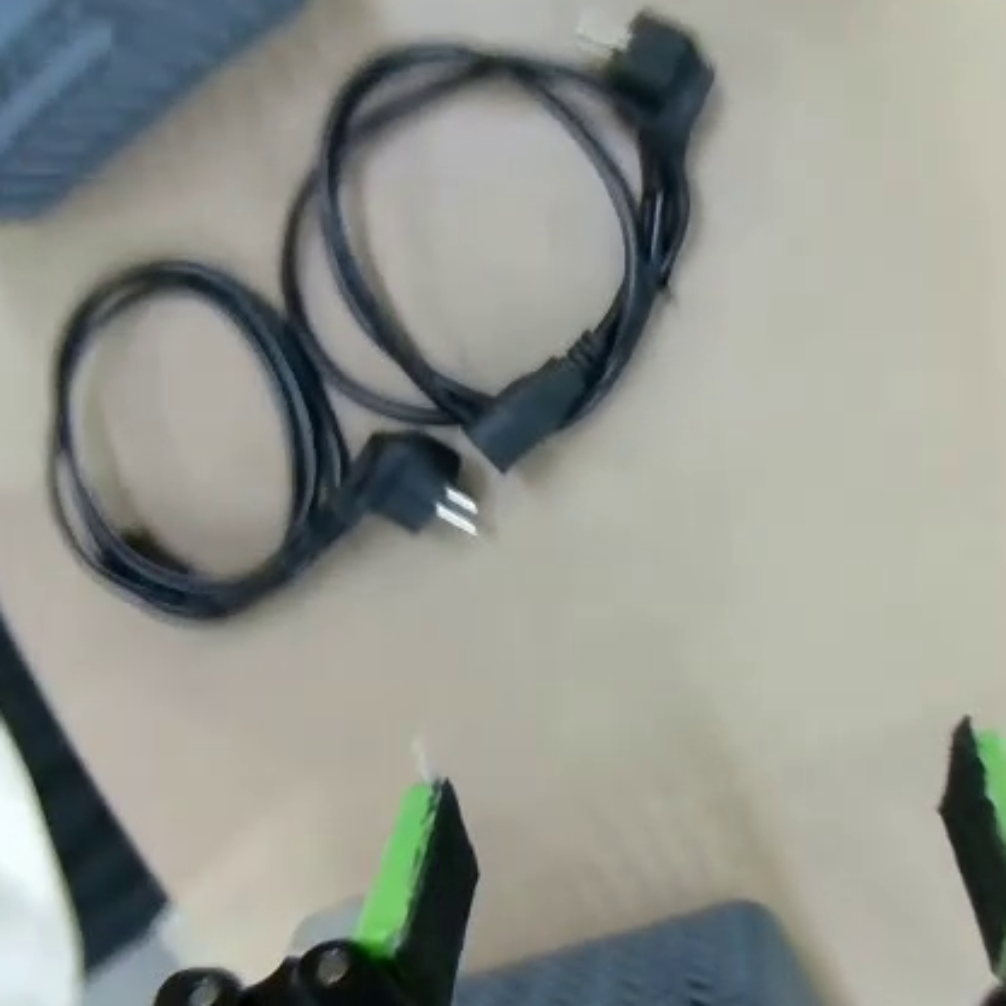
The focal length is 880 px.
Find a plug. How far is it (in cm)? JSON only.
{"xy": [406, 474], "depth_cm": 31.9}
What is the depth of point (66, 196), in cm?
34.9
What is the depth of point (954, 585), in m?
0.33
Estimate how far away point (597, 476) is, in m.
0.34
